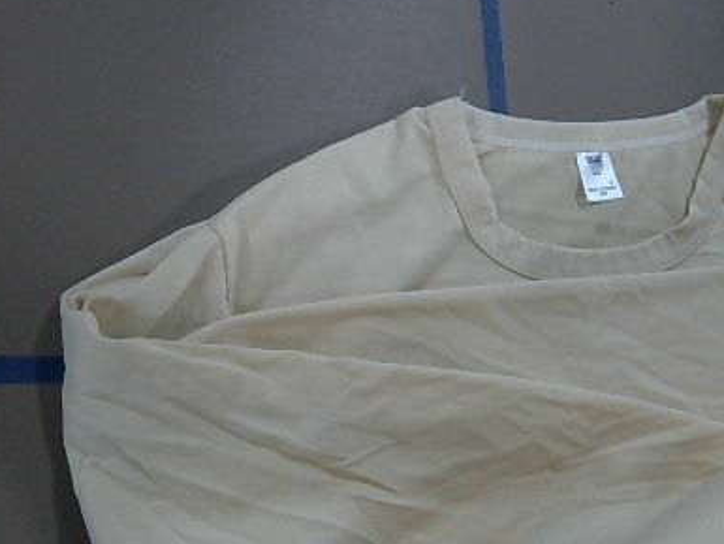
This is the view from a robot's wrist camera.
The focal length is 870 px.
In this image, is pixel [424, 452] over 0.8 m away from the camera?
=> No
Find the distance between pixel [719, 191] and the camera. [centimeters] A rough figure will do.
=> 46
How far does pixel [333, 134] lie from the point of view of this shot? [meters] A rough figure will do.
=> 0.38
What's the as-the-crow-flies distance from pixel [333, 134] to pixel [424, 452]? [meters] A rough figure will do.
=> 0.14
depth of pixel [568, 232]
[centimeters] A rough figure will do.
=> 42
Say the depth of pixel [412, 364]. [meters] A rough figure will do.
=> 0.37
